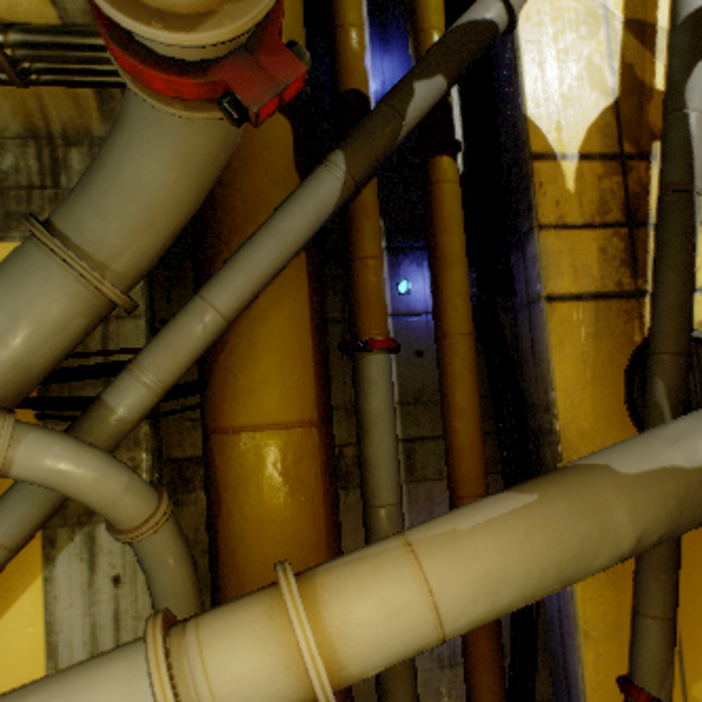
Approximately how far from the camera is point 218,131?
2.86 meters

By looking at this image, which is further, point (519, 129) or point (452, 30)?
point (519, 129)

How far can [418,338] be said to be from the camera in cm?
455

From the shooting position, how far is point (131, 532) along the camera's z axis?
128 inches

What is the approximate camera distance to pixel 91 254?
3165 mm

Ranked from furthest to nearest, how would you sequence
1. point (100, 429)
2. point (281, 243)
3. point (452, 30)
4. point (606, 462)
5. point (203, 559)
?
point (203, 559) > point (452, 30) > point (281, 243) > point (100, 429) > point (606, 462)

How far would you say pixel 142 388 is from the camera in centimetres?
346

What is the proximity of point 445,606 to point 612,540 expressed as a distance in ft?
2.60

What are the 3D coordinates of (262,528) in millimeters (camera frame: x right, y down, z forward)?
(-453, 936, 3597)

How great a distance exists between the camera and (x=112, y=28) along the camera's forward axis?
2308 millimetres

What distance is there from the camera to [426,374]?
178 inches

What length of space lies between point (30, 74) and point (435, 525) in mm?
2770

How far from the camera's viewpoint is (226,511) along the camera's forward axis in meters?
3.67

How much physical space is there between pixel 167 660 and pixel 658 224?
352 cm

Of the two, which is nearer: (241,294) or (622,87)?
(241,294)

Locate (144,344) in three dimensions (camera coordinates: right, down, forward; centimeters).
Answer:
(-114, -3, 387)

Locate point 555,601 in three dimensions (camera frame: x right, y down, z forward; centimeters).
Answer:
(134, 163, 428)

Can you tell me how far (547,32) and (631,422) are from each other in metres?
2.65

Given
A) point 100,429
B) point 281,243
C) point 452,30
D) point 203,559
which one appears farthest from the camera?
point 203,559

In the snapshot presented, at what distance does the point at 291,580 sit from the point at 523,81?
3.45 meters

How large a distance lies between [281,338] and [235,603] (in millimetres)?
1444

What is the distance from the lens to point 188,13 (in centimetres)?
207

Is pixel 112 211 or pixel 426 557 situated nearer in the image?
pixel 426 557
